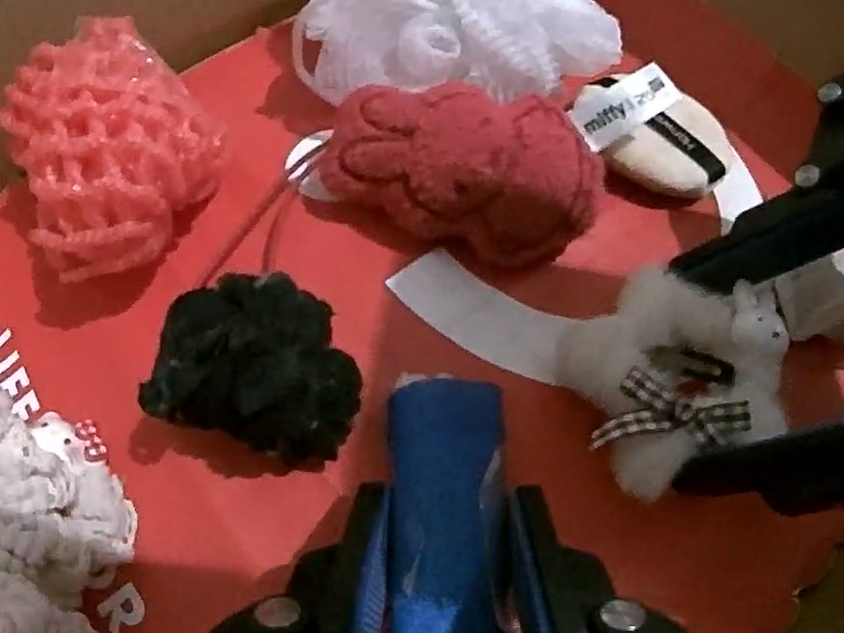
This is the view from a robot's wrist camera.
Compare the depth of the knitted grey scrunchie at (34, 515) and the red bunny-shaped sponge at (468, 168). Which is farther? the red bunny-shaped sponge
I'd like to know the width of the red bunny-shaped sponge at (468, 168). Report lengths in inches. 1.6 in
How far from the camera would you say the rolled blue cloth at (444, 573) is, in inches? 4.1 in
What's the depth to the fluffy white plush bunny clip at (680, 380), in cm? 13.0 cm
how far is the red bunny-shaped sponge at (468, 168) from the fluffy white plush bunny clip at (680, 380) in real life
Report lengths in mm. 70 mm
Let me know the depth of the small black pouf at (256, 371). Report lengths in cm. 10.4 cm
